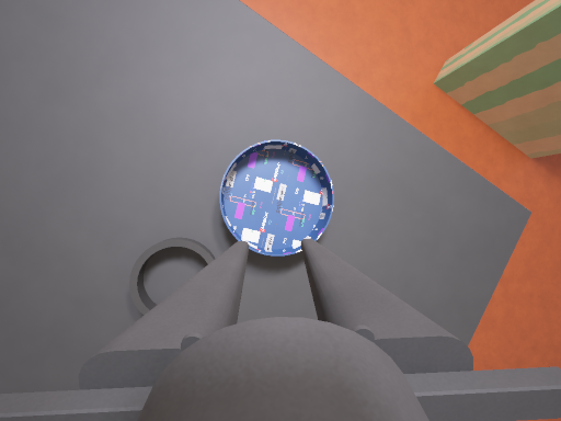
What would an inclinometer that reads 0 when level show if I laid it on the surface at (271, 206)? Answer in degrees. About 0 deg.
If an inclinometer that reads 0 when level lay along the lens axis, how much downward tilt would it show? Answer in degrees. About 79 deg.
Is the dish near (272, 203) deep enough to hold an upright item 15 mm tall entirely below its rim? Yes.
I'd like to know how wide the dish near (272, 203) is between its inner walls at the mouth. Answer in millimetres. About 125 mm.
